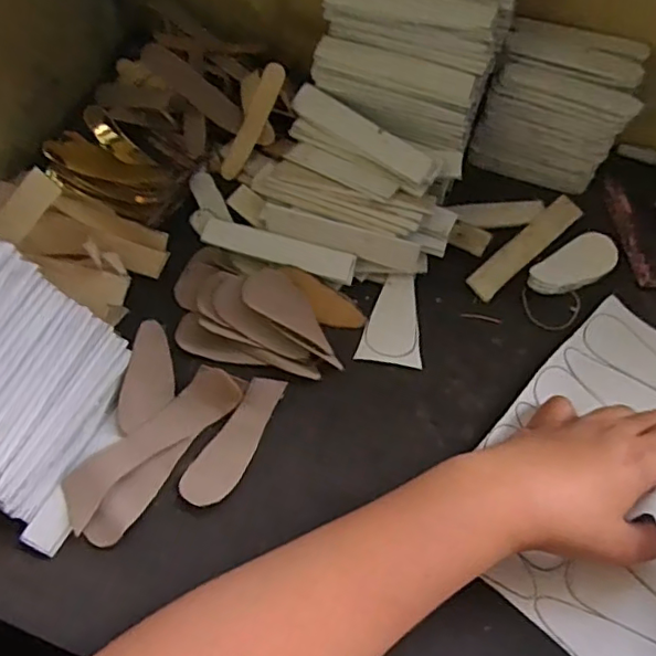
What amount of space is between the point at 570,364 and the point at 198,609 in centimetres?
26.5

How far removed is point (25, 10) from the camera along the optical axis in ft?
1.43

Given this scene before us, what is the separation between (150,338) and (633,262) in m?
0.33

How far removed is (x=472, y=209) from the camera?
45.3cm

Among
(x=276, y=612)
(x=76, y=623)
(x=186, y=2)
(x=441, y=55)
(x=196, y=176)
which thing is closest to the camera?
(x=276, y=612)

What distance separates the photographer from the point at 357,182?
411 millimetres

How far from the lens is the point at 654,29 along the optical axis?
406mm

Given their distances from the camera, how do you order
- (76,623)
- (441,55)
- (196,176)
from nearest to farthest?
1. (76,623)
2. (441,55)
3. (196,176)

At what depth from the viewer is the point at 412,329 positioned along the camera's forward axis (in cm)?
41.4

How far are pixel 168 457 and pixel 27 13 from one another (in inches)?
12.96

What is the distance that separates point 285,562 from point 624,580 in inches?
7.54

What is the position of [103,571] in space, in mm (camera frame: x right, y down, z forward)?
(-123, 134, 342)

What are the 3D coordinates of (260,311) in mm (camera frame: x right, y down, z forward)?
(-44, -10, 399)

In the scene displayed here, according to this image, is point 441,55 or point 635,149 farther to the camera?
point 635,149

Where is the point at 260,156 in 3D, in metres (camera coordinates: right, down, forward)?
(-0.052, -0.131, 0.473)

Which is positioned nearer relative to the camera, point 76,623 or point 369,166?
point 76,623

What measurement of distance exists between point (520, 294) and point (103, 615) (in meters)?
0.32

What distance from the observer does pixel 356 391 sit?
15.53 inches

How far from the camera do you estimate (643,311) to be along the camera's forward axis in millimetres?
422

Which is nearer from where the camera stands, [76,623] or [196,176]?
[76,623]

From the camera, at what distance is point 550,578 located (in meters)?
0.34

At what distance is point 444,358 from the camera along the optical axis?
1.336 feet

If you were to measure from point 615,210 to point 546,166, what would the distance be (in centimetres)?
6.1
